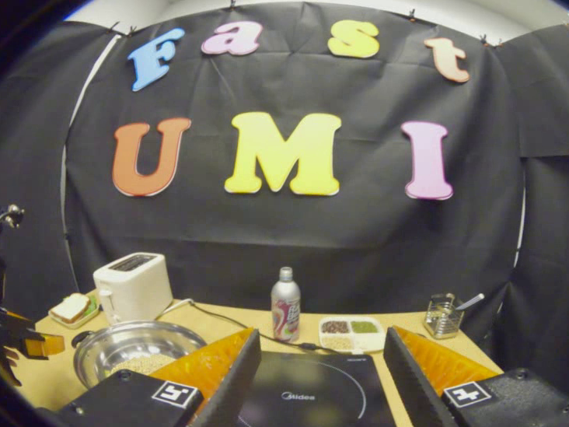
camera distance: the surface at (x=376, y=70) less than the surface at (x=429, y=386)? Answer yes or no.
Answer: No
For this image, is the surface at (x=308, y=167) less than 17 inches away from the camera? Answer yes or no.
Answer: No
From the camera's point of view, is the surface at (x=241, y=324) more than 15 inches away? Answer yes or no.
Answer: Yes
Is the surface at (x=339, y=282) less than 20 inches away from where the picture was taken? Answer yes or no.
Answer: No
